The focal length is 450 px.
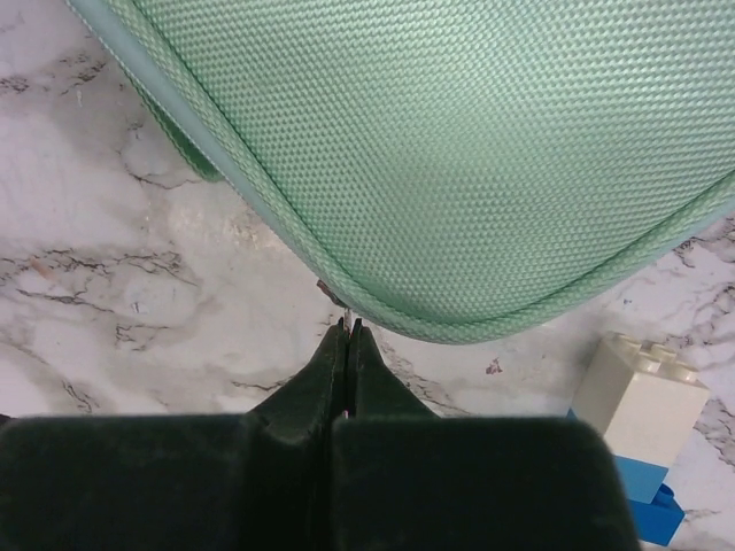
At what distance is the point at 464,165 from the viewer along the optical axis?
104 millimetres

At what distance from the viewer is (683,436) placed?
0.179 m

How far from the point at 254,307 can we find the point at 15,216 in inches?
4.63

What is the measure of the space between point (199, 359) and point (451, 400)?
125 millimetres

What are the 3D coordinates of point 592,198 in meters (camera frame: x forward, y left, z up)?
(0.115, -0.057, 0.020)

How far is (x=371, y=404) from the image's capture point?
3.34 inches

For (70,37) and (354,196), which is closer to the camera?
(354,196)

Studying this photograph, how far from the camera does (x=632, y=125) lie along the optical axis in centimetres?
11.1

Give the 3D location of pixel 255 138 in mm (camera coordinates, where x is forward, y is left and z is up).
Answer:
(104, 27, 32)

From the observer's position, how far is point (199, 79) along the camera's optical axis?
0.103 m

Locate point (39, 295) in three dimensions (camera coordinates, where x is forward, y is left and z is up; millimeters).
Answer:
(217, 161, -9)

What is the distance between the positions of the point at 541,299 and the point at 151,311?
0.586 ft

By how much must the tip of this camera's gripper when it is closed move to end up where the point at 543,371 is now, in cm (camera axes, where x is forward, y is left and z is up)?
(6.1, -8.7, -2.4)

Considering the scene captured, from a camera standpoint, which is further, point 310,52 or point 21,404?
point 21,404

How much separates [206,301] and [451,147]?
15.0cm

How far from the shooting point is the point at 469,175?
4.13 inches

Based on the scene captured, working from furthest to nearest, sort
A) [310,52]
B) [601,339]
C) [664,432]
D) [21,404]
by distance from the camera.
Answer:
[21,404]
[601,339]
[664,432]
[310,52]

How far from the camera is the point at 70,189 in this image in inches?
7.87

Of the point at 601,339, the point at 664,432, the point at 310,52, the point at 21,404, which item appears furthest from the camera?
the point at 21,404

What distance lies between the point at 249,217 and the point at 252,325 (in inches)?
2.03

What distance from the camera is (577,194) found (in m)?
0.114

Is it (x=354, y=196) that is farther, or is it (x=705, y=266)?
(x=705, y=266)

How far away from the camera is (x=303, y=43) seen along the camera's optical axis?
0.326 ft

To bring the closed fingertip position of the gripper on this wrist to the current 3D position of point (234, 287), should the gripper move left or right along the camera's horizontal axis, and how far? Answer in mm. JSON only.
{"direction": "left", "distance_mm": 57}

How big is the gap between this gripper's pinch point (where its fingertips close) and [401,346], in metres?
0.067

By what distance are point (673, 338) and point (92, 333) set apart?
0.901 feet

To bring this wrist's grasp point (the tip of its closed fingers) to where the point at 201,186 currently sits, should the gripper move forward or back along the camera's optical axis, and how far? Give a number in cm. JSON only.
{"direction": "forward", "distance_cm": 4.6}
